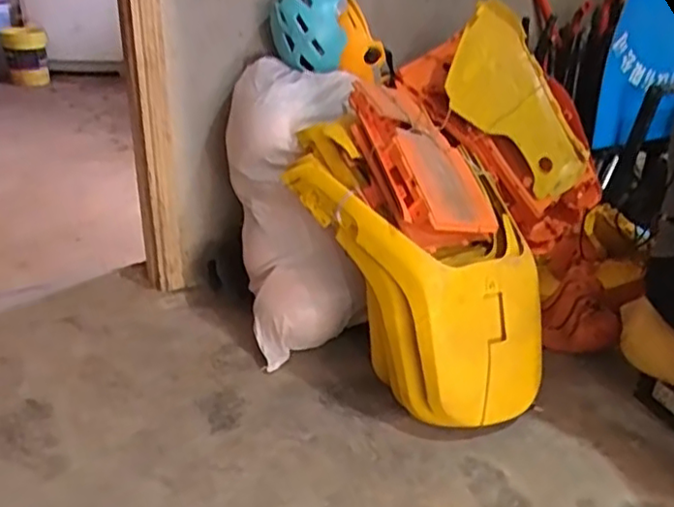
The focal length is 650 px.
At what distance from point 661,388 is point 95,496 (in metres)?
1.224

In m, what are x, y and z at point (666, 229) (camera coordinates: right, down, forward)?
(0.649, -0.047, 1.293)

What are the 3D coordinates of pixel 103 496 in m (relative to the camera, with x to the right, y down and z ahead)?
(-0.442, 0.459, 1.216)

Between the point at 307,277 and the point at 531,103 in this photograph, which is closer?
the point at 307,277

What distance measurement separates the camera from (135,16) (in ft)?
7.803

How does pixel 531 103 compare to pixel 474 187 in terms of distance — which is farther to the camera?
pixel 531 103

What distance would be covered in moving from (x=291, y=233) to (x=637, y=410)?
0.935 metres

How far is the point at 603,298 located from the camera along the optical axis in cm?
159.7

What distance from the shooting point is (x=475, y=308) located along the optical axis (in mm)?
1392

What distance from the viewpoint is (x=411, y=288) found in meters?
1.399

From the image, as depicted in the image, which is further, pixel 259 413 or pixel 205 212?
pixel 205 212

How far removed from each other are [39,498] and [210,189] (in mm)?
1223

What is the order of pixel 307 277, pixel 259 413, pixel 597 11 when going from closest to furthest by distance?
pixel 259 413, pixel 307 277, pixel 597 11

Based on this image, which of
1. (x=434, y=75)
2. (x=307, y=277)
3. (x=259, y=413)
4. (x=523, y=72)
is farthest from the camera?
(x=434, y=75)

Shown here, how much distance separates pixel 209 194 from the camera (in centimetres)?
225.4

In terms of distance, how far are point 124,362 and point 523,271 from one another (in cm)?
101.6

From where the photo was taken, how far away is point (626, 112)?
2.195 m

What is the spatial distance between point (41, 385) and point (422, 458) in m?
0.974

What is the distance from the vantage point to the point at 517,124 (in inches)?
71.97

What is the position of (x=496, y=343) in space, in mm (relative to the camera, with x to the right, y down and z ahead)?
(343, 194, 1404)

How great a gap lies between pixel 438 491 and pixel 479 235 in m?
0.576

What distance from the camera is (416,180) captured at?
1409 mm

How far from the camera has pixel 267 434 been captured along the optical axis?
1.419 m
